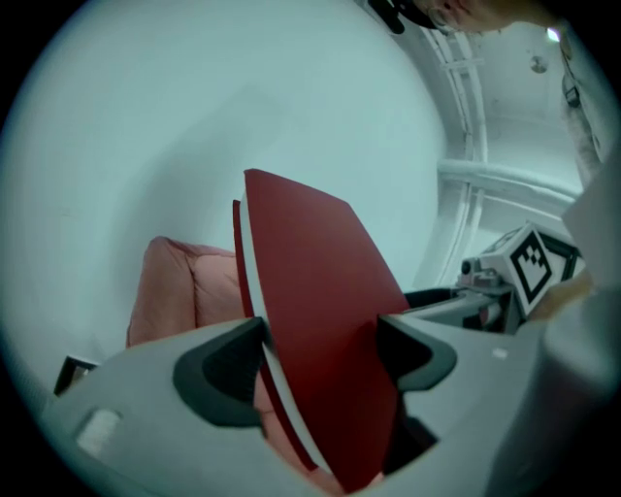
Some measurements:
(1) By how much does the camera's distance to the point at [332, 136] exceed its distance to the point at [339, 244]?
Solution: How much farther the point at [332, 136] is than the point at [339, 244] from the camera: 423 millimetres.
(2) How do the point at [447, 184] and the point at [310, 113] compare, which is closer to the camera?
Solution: Between the point at [310, 113] and the point at [447, 184], the nearer to the camera turns out to be the point at [310, 113].
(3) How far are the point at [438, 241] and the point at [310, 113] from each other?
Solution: As the crow flies, the point at [438, 241] to the point at [310, 113] is 2050 millimetres.
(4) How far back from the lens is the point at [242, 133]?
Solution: The photo places the point at [242, 133] at a depth of 366 millimetres.
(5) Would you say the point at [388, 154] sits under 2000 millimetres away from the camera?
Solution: Yep.
